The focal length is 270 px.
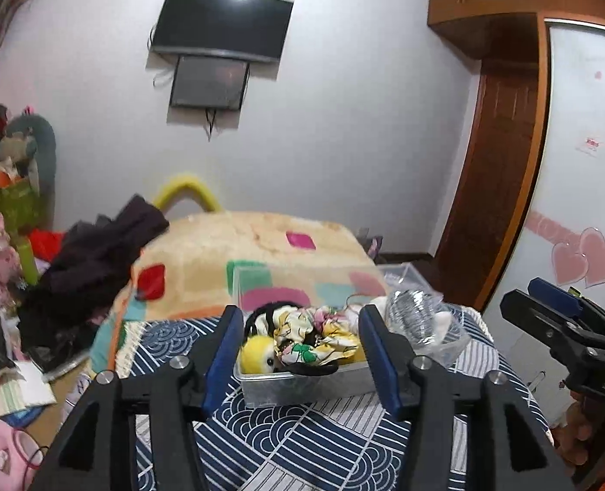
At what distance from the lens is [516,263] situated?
1.024 m

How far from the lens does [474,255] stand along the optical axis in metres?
1.832

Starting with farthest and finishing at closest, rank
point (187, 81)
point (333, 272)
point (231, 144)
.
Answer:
point (231, 144) > point (187, 81) > point (333, 272)

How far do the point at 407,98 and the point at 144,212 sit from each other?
70.28 inches

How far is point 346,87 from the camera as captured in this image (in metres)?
1.428

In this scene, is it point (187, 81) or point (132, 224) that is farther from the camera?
point (187, 81)

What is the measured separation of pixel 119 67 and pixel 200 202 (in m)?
0.968

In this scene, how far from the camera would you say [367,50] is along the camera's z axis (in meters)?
1.342

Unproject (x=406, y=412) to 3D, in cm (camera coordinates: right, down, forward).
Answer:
(3.2, 5.1, 6.5)

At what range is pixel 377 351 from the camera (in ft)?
0.306

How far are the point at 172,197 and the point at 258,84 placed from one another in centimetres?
80.5

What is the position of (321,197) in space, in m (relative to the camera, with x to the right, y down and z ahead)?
(0.123, -0.315, 1.719)

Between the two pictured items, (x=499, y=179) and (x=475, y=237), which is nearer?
(x=499, y=179)

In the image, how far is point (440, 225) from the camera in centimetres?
219.8

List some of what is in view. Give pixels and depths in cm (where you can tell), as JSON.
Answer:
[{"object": "floral cloth", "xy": [310, 339], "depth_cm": 23.7}, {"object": "beige patchwork blanket", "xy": [249, 259]}, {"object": "yellow plush toy", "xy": [255, 354], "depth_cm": 22.7}, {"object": "blue wave-patterned cloth", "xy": [301, 453], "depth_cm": 19.2}, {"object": "clear plastic bin", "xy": [301, 387]}, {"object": "wooden door", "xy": [500, 190], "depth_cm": 158.0}]

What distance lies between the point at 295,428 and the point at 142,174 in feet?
4.891

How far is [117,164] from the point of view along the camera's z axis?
118.0 centimetres

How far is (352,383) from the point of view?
9.04 inches
